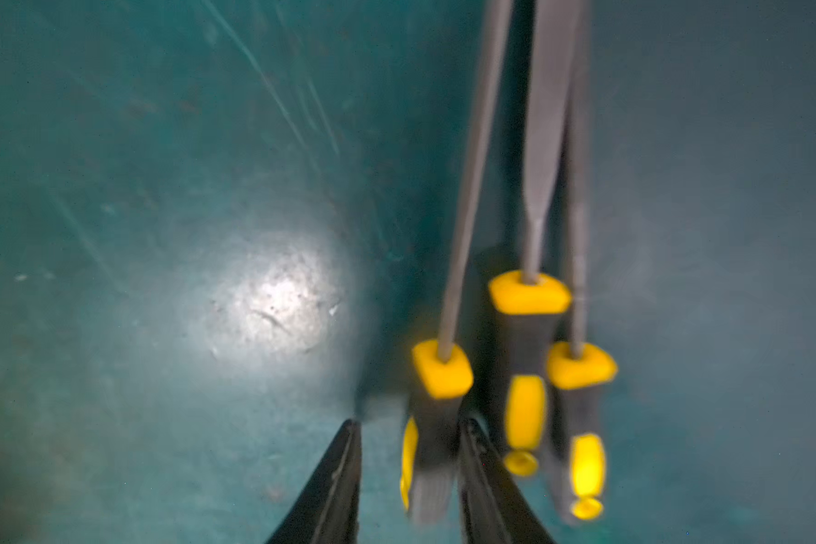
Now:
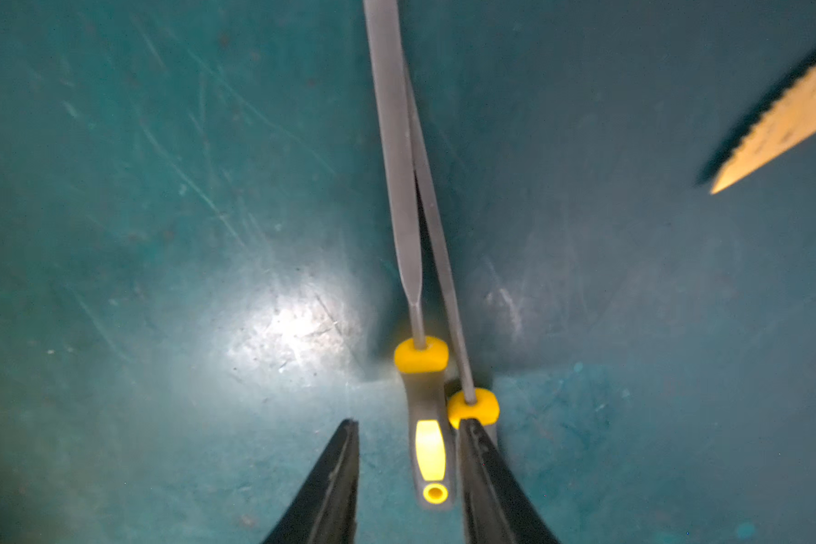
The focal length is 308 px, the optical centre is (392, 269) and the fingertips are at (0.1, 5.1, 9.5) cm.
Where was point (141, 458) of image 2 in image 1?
[146, 419]
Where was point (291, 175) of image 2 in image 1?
[374, 20]
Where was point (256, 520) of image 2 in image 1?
[283, 492]
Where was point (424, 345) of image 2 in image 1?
[535, 280]
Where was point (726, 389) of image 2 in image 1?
out of view
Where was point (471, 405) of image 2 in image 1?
[577, 362]
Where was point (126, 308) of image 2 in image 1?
[125, 219]
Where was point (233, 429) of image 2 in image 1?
[264, 386]
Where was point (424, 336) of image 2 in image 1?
[536, 267]
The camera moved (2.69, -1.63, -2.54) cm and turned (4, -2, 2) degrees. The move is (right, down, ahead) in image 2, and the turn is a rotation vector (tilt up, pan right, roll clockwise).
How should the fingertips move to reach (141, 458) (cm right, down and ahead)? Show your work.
Same point in image 1: (146, 419)
Lens distortion: small
With the camera's turn undone = (146, 419) rotated by (-4, 2, -2) degrees = (160, 451)
Parallax in x = 160 - 141 = 19 px
Pixels from centre = 160 - 392 = -232 px
Depth = (focal length * move right - pixels from centre * move ahead) / parallax = (308 * 2.69 - (-232) * (-2.54)) / 19 = (828.52 - 589.28) / 19 = 239.24 / 19 = 12.6 cm
Right of the camera ~ -10.3 cm
Down from the camera ~ 7.2 cm
From the fingertips = (right, down, depth) - fingertips = (-10.3, 7.2, 12.6) - (0.1, 5.1, 9.5) = (-10.4, 2.1, 3.1) cm
If I closed now, would that point be between the fingertips? no
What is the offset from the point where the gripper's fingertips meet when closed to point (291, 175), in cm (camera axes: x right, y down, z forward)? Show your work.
Same point in image 1: (374, 20)
Lens distortion: small
With the camera's turn undone = (374, 20) rotated by (-4, 2, -2) degrees = (378, 55)
Parallax in y = 55 - 175 = -120 px
Pixels from centre = 55 - 269 = -214 px
Depth = (focal length * move down - pixels from centre * move ahead) / parallax = (308 * (-1.63) - (-214) * (-2.54)) / (-120) = (-502.04 - 543.56) / (-120) = -1045.6 / (-120) = 8.7 cm
Right of the camera ~ -2.9 cm
Down from the camera ~ -2.5 cm
From the fingertips = (right, down, depth) - fingertips = (-2.9, -2.5, 8.7) - (0.1, 5.1, 9.5) = (-3.0, -7.6, -0.8) cm
If I closed now, would that point be between the fingertips? no
